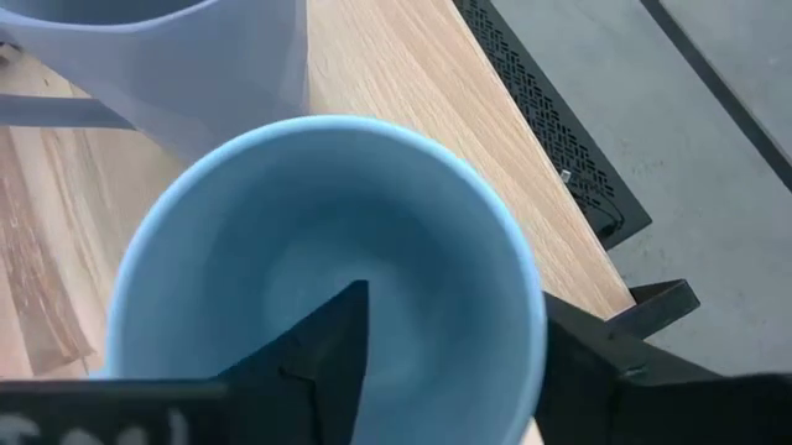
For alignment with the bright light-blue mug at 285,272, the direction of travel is left.
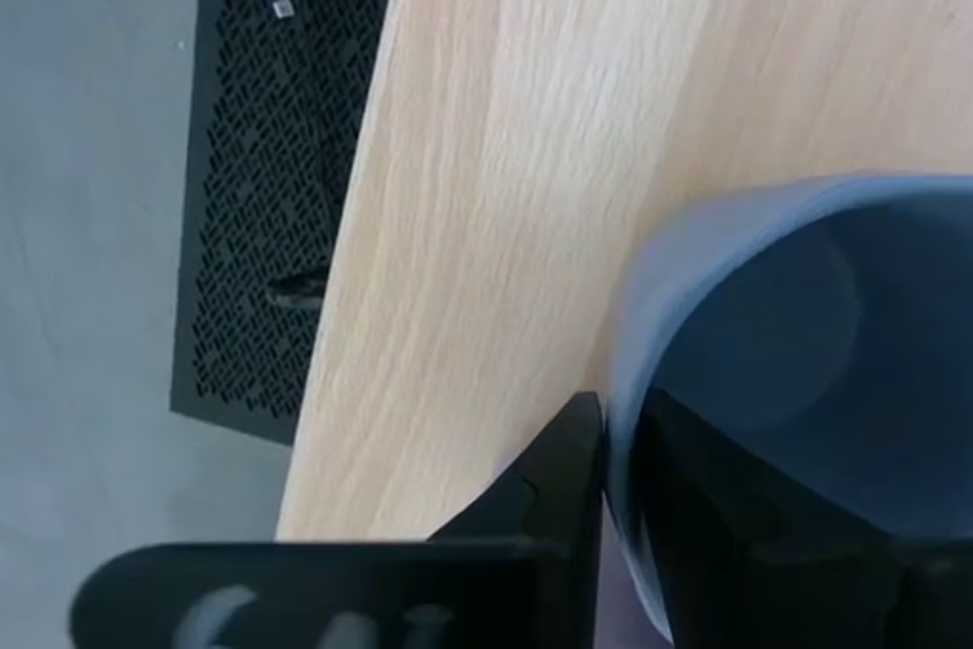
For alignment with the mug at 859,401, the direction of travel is right.
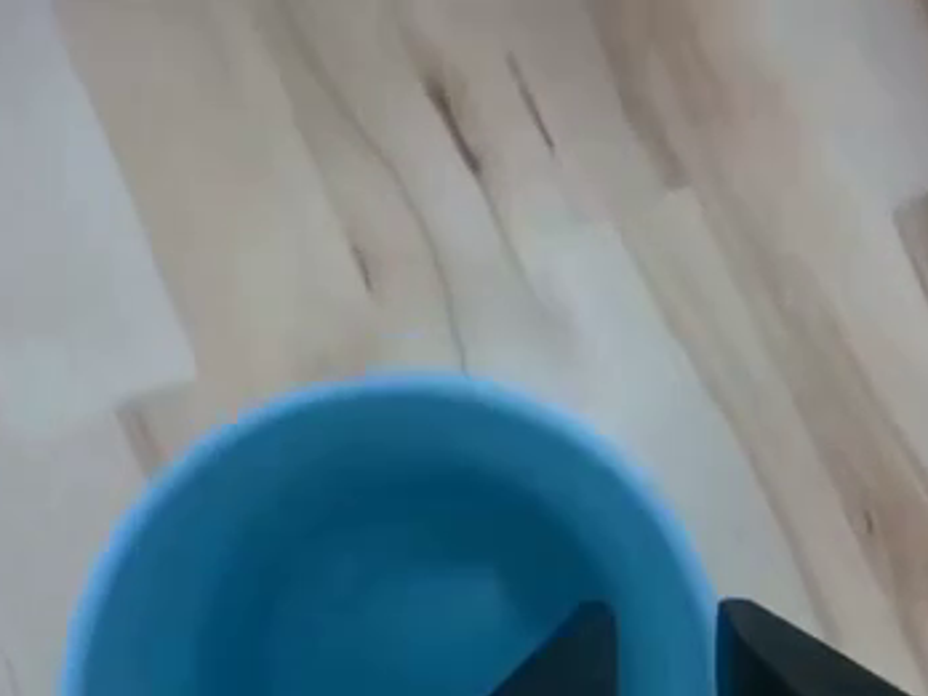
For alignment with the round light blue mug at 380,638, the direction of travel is left.
